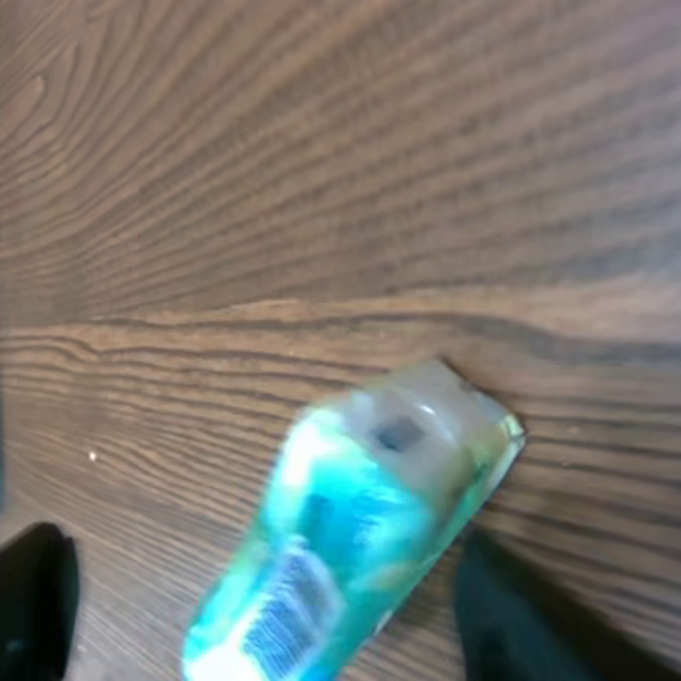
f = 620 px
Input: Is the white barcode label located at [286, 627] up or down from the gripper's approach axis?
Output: Down
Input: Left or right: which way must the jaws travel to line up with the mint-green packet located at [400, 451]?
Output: Right
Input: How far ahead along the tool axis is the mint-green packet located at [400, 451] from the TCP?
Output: 1.3 centimeters
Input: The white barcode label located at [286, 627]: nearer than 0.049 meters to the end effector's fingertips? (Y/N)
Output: Y
